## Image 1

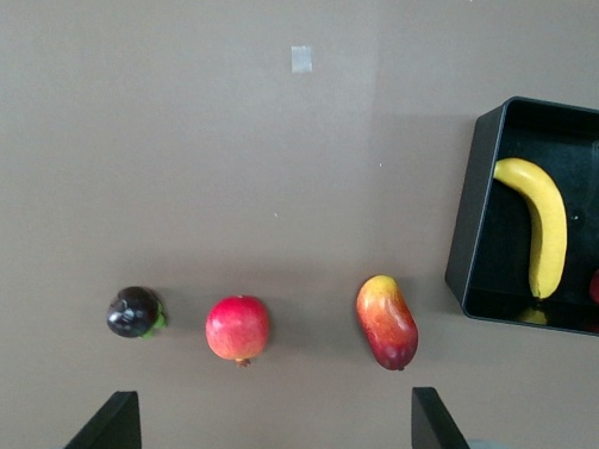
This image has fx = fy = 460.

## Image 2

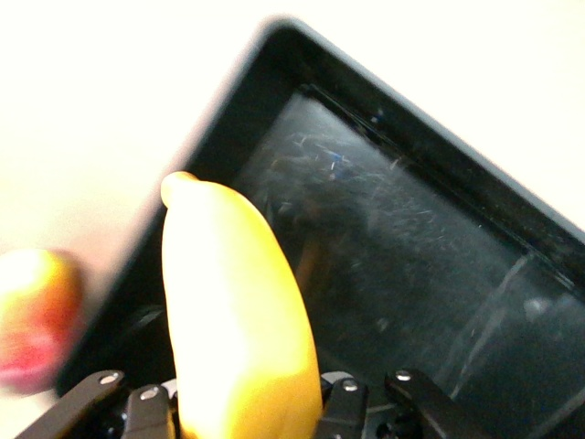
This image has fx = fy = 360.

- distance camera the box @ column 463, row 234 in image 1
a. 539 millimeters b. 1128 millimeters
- a. 539 millimeters
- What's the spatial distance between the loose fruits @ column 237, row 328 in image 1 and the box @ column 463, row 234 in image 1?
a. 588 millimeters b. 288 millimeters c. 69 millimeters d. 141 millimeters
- b. 288 millimeters
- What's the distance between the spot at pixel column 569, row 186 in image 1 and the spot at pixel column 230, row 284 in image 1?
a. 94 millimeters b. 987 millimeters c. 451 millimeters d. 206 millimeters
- c. 451 millimeters
